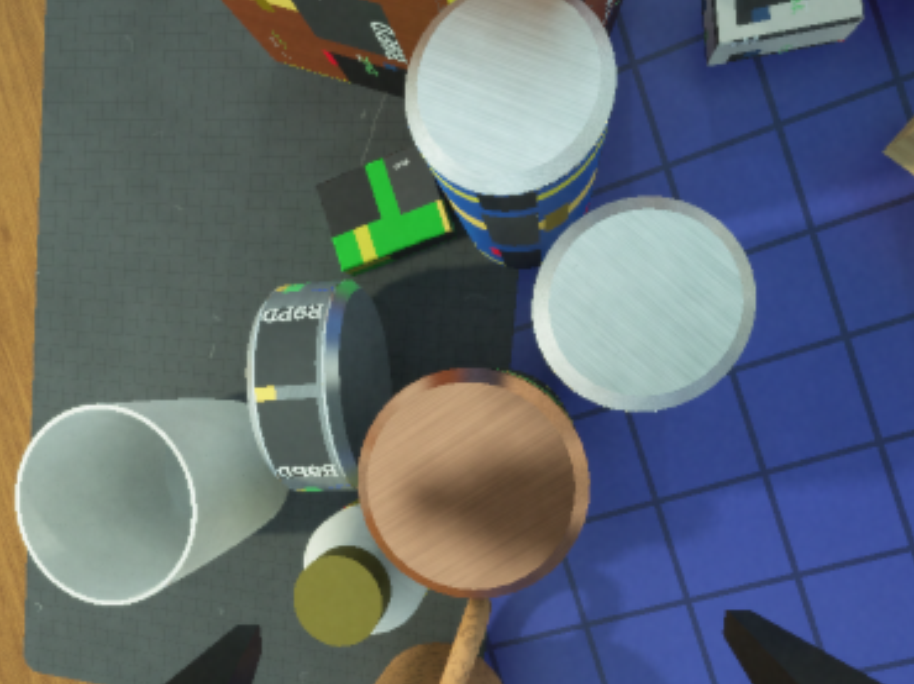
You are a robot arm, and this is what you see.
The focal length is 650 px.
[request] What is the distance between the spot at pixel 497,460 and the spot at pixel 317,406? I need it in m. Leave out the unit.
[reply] 0.076
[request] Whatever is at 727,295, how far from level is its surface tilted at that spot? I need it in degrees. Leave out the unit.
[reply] 0
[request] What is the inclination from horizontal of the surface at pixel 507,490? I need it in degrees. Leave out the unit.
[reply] 0
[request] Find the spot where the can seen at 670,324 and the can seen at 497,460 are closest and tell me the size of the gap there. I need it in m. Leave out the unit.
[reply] 0.006
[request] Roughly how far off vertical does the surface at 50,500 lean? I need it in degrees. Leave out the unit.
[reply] 0
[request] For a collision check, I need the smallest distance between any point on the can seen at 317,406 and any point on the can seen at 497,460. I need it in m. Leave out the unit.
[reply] 0.015
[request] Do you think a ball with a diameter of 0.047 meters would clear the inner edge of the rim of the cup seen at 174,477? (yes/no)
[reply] Yes.
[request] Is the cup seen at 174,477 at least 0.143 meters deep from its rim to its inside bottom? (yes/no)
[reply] No.
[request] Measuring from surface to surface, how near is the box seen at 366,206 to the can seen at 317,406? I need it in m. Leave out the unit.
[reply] 0.014
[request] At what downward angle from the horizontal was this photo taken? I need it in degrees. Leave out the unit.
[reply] 82
